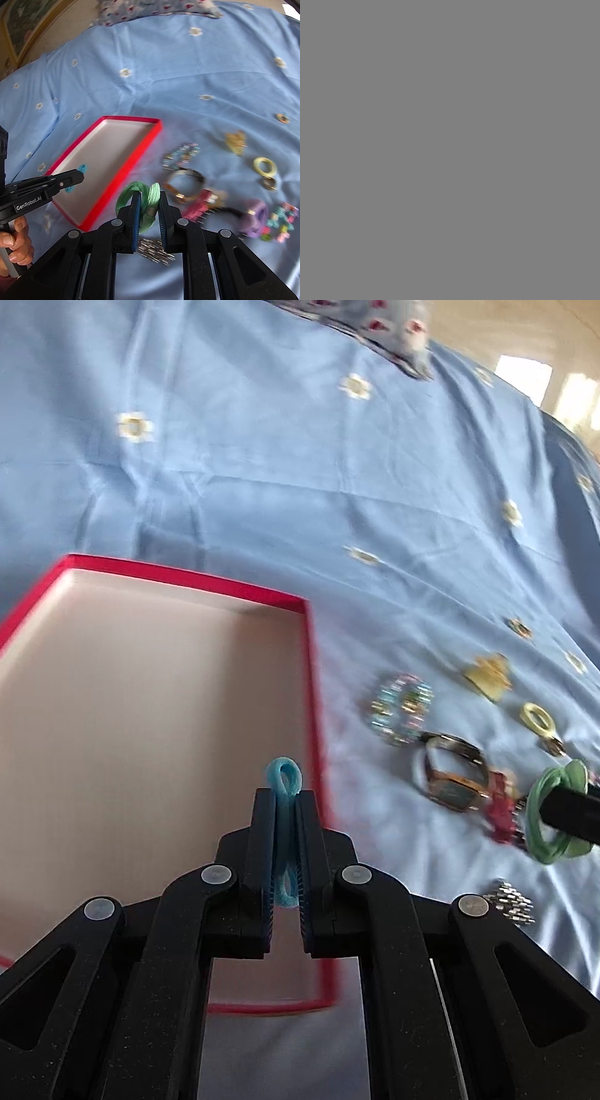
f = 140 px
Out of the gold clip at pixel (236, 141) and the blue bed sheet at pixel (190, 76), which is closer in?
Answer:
the gold clip
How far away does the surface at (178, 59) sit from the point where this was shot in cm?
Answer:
roughly 43.3 cm
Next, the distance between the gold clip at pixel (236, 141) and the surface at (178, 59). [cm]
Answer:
roughly 39.0 cm
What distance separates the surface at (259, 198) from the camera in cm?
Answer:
roughly 14.4 cm
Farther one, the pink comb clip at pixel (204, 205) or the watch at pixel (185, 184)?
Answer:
the watch
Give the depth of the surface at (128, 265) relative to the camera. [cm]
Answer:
roughly 13.2 cm
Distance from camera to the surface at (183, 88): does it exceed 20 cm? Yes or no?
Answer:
yes
